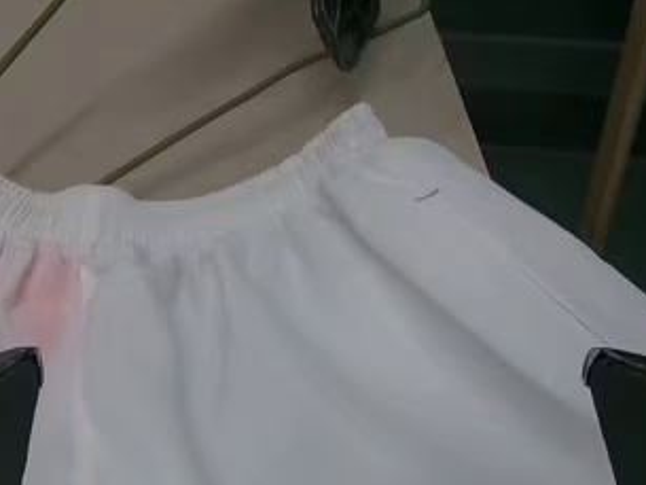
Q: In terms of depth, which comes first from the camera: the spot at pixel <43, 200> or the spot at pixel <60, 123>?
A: the spot at pixel <43, 200>
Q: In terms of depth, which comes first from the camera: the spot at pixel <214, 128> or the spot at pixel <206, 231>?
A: the spot at pixel <206, 231>
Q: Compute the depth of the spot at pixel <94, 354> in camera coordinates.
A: approx. 32.0 cm
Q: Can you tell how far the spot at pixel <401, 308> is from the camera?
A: approx. 33.2 cm
